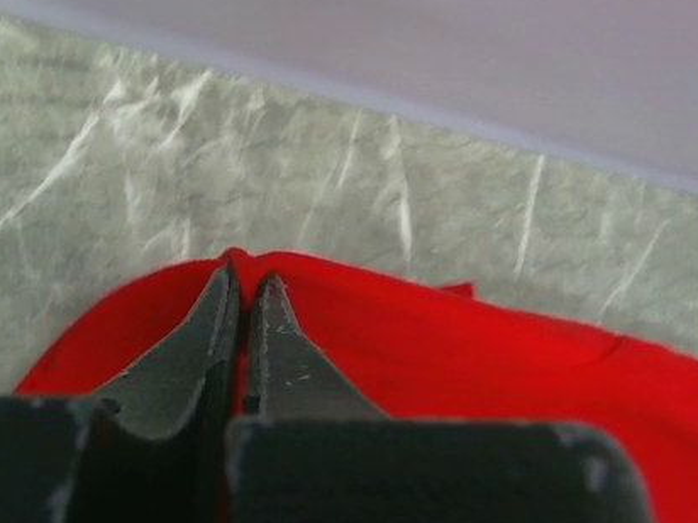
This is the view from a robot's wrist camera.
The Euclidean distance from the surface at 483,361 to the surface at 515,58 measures 11.2cm.
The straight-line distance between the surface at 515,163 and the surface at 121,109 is 19.0cm.
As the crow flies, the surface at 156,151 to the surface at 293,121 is 5.8cm.
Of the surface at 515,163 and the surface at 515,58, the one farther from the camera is the surface at 515,163.
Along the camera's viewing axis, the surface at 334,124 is 26.5cm out.
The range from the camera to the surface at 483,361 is 23.6cm.
